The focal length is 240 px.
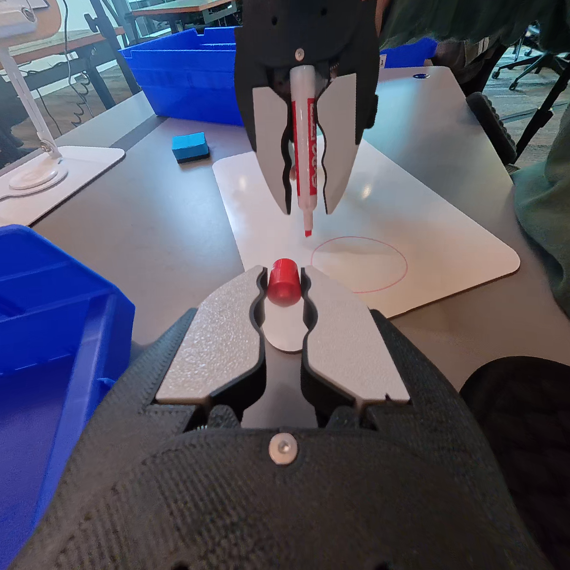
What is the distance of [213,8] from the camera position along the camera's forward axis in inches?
106.91

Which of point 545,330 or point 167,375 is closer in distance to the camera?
point 167,375

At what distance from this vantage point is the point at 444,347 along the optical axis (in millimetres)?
168

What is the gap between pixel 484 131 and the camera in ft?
1.20

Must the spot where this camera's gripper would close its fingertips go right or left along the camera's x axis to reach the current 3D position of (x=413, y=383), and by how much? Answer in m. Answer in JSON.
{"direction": "right", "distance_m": 0.037}

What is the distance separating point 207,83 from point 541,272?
517mm

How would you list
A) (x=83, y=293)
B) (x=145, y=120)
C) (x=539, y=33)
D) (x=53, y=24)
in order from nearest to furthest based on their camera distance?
(x=83, y=293) < (x=539, y=33) < (x=53, y=24) < (x=145, y=120)

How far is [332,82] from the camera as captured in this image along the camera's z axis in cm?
16.0

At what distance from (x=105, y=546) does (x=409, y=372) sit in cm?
7.5

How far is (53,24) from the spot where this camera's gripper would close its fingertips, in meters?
0.48

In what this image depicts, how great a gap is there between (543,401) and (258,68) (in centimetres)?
26.7

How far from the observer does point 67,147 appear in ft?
1.42

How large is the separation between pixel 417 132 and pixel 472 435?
0.44 m

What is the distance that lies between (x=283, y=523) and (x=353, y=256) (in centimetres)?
20.7

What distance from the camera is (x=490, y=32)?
23.7 cm

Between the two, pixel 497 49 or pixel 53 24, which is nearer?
pixel 53 24

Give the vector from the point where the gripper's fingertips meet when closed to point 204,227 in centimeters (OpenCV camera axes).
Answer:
(-9.0, -5.6, 12.5)

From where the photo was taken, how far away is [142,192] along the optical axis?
32.5 centimetres

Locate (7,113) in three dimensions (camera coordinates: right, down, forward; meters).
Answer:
(-1.477, -0.912, 1.272)

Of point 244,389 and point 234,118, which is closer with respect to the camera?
point 244,389

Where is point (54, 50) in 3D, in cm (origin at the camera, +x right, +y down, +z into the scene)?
(-124.7, -127.1, 129.4)

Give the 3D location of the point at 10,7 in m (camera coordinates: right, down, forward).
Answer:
(-0.315, -0.319, 0.275)

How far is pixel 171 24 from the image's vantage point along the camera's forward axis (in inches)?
97.00

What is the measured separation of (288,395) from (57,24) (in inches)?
21.30

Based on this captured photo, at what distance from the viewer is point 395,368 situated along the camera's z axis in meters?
0.07

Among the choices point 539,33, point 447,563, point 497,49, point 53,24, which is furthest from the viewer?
point 497,49

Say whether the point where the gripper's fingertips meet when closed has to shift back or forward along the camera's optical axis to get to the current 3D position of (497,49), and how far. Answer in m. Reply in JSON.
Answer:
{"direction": "forward", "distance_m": 0.569}
